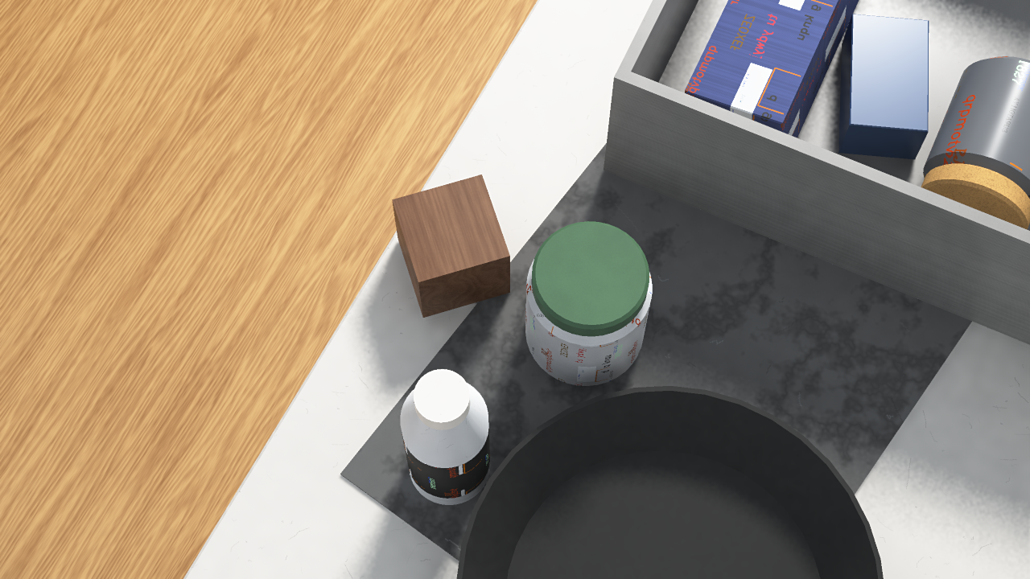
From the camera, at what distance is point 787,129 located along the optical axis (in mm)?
1046

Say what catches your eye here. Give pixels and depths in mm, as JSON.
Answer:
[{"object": "bottle", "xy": [446, 437], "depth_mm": 916}, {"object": "block", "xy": [884, 87], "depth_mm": 1074}]

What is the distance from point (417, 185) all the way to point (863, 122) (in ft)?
3.282

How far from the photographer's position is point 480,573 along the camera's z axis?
96.6 cm

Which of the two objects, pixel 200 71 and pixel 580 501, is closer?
pixel 580 501

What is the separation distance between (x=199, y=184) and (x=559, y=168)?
3.254ft

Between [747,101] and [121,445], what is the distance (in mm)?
1070

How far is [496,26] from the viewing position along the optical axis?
2091mm

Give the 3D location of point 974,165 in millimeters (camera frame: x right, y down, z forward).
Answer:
(277, -75, 1021)

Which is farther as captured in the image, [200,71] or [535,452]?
[200,71]

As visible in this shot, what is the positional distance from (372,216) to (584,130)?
35.62 inches

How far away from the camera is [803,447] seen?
0.982 m

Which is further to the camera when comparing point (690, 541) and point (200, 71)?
point (200, 71)

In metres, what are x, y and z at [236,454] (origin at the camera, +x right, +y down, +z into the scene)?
(-0.309, 0.183, 1.878)

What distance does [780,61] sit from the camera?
103.9 centimetres

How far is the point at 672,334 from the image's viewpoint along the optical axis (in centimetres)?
105.4

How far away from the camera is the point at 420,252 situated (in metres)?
1.013

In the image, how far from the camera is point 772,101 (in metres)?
1.027
